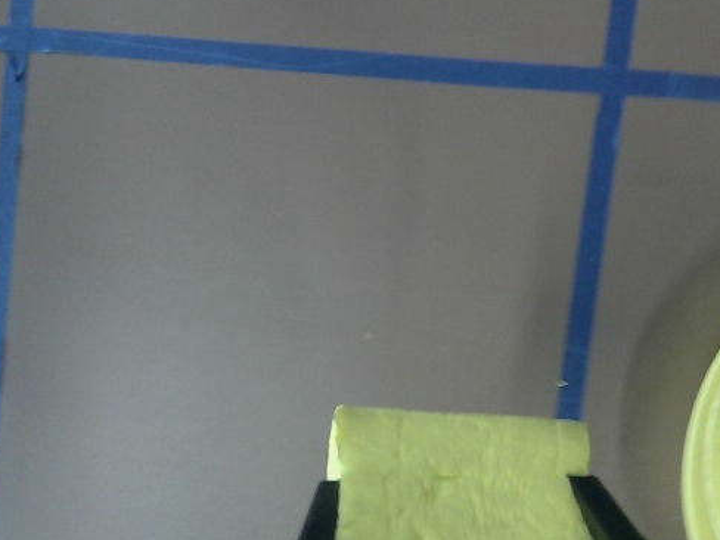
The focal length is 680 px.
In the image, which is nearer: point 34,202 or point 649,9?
point 649,9

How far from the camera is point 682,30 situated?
262mm

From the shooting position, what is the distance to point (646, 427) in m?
0.270

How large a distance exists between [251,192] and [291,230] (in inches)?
0.90

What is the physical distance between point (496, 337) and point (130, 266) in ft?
0.510

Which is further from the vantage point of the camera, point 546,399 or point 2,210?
point 2,210

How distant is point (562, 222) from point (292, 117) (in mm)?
119

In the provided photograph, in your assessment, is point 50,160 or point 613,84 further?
point 50,160

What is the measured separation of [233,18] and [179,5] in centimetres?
2.4

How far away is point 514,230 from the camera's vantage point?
0.274m

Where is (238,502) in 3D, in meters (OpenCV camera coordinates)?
(-0.051, 0.097, 0.292)

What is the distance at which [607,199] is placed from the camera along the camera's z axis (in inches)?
10.58

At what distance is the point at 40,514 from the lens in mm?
302

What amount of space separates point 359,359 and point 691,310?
0.447 feet

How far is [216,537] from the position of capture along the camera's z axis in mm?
293

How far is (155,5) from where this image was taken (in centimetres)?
28.7

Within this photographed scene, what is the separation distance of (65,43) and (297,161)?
10.9cm

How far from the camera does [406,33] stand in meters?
0.275

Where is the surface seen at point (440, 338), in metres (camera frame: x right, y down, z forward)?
(0.033, 0.028, 0.279)

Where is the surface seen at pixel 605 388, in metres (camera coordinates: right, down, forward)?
(0.100, 0.048, 0.272)

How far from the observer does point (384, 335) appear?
282 mm
